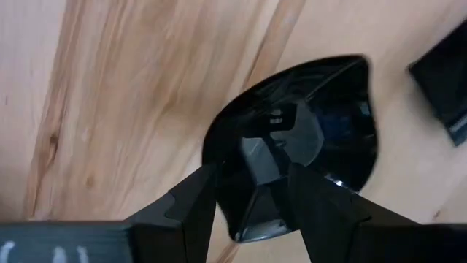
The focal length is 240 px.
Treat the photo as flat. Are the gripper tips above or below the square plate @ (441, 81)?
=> below
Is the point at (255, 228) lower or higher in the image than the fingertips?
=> lower
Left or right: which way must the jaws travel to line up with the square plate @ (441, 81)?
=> right
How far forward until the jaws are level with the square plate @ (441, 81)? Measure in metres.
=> 0.038
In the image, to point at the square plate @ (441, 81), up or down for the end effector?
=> up
